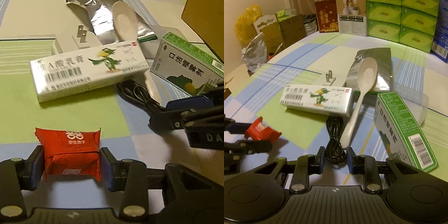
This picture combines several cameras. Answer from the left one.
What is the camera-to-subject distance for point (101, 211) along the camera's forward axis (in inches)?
2.50

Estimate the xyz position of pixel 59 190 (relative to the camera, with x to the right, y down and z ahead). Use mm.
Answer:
(-42, 67, 165)

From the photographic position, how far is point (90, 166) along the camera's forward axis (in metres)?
0.148

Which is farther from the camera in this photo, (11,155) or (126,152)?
(126,152)

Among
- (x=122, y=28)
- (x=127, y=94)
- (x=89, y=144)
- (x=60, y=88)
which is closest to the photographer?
(x=89, y=144)

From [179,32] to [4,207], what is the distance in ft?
1.362

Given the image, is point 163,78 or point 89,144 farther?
point 163,78

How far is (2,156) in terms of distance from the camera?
16.8 centimetres

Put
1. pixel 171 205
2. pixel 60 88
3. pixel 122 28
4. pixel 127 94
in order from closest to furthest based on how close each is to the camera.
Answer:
pixel 171 205 < pixel 60 88 < pixel 127 94 < pixel 122 28

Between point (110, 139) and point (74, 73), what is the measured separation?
0.075 metres

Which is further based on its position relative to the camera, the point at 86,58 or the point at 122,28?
the point at 122,28

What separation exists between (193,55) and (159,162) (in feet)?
0.443

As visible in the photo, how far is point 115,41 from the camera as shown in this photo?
26.8 cm

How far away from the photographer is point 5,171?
0.277 ft

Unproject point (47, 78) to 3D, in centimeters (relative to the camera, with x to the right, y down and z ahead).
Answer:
(-6.2, -3.3, 19.6)

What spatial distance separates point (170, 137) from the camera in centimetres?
22.7

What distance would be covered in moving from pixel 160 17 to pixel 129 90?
0.259 m

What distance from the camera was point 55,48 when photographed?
25.0 centimetres

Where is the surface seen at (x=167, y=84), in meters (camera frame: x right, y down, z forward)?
(0.077, -0.036, 0.281)

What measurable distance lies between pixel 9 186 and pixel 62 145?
0.070m

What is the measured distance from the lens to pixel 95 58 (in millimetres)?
213

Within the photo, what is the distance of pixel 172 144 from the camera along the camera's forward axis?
221mm

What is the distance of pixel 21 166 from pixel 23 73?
16.5 centimetres
